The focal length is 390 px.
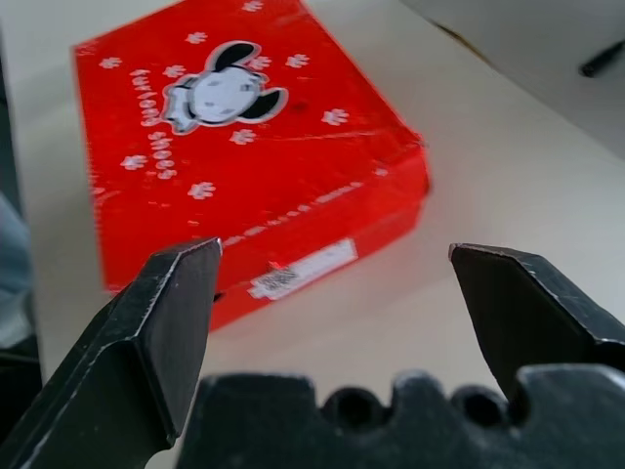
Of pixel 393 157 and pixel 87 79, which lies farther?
pixel 87 79

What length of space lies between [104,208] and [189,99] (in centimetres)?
7.8

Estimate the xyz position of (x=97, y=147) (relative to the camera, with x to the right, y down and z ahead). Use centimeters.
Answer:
(-11.7, -4.8, 21.2)

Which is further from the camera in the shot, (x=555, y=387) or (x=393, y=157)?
(x=393, y=157)

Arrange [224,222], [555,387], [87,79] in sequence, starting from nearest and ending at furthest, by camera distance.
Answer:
[555,387] → [224,222] → [87,79]

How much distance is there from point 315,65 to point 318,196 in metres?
0.09

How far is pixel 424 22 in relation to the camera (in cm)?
31.5

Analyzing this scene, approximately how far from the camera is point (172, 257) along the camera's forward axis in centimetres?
7.6

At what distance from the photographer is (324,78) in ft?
0.68

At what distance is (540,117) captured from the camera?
256 mm

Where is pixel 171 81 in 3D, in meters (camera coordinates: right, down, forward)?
(-0.081, -0.091, 0.229)

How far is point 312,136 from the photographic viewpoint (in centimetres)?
18.9

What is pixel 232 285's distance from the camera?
186 mm

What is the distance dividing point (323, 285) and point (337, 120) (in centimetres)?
8.9

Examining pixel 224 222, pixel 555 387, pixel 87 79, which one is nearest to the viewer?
pixel 555 387

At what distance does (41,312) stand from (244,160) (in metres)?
0.18

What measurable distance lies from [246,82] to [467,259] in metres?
0.17

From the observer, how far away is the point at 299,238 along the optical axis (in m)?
0.18

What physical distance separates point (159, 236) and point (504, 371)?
0.488 ft

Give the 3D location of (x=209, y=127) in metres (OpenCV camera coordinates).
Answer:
(-0.052, -0.057, 0.205)

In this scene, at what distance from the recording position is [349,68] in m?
0.21

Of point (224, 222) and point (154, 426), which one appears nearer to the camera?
point (154, 426)

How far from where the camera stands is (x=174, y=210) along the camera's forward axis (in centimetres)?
18.2
